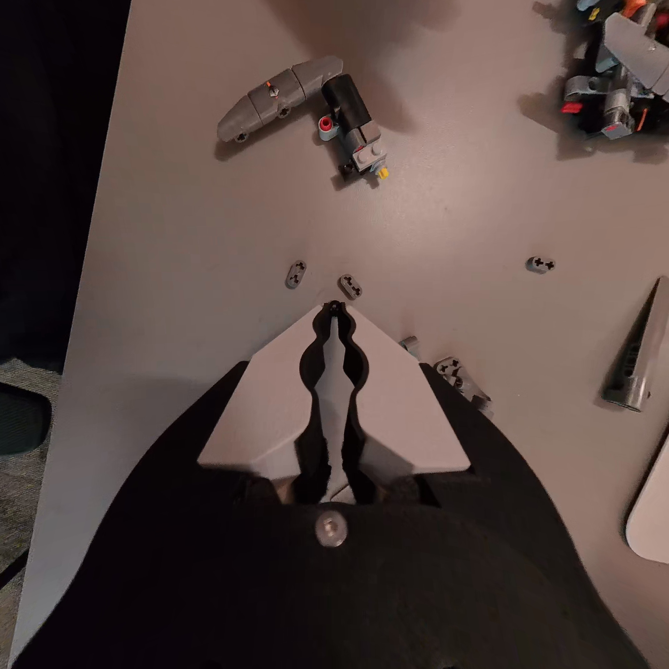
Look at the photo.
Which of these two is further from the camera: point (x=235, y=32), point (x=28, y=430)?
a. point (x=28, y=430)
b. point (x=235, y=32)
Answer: a.
